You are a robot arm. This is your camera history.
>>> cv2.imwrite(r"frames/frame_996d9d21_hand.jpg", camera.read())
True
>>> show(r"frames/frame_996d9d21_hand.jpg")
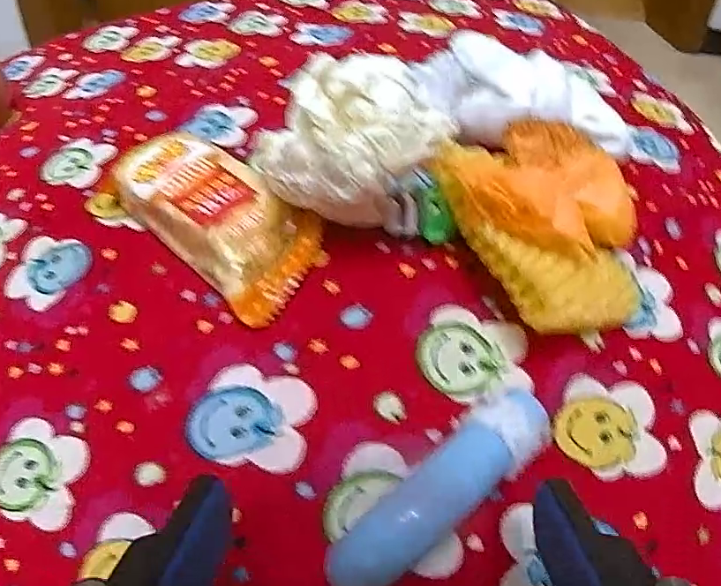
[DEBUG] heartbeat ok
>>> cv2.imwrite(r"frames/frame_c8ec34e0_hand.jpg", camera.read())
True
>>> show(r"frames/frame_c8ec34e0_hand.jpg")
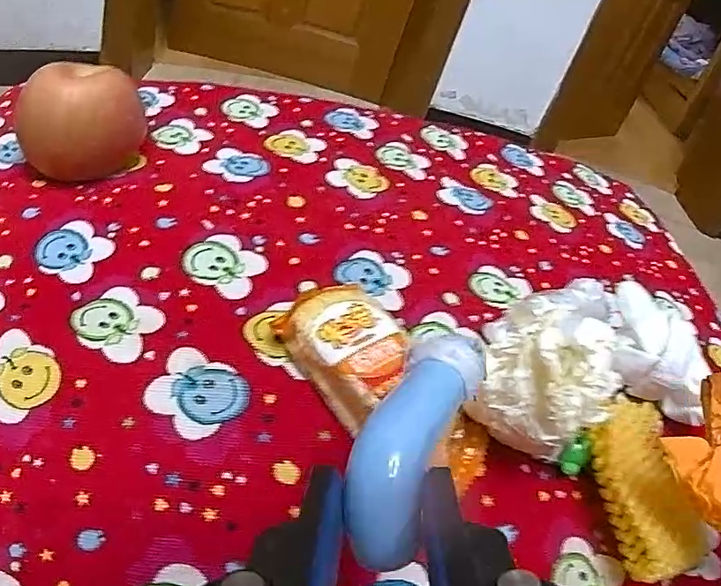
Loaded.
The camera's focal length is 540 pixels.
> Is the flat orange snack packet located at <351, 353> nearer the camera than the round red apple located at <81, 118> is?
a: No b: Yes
b: Yes
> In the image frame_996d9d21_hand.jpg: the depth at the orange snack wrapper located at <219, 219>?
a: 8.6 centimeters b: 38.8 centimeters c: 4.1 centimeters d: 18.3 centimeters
d: 18.3 centimeters
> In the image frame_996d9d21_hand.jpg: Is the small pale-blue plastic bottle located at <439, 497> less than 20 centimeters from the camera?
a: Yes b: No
a: Yes
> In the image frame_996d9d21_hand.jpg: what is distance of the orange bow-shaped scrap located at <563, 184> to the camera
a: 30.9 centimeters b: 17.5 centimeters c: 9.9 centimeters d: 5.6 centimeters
b: 17.5 centimeters
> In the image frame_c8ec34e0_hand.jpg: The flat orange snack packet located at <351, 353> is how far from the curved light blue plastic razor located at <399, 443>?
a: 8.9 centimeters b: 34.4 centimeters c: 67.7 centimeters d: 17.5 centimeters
a: 8.9 centimeters
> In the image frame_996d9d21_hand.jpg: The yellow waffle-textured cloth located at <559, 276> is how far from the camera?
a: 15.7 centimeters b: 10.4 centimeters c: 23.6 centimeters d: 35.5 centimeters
a: 15.7 centimeters
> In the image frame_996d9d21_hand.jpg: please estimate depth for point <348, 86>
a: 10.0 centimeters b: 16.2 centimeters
b: 16.2 centimeters
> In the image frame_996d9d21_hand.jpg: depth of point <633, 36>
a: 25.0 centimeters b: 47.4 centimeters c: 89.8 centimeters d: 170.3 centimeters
d: 170.3 centimeters
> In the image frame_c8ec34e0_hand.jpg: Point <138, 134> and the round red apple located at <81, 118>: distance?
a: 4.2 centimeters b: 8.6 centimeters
a: 4.2 centimeters
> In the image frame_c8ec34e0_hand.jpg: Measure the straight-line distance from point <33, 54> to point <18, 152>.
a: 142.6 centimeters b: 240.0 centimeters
a: 142.6 centimeters
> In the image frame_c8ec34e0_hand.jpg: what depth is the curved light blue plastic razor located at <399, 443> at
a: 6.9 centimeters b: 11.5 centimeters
b: 11.5 centimeters
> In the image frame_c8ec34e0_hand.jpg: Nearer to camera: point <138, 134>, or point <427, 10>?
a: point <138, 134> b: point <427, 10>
a: point <138, 134>
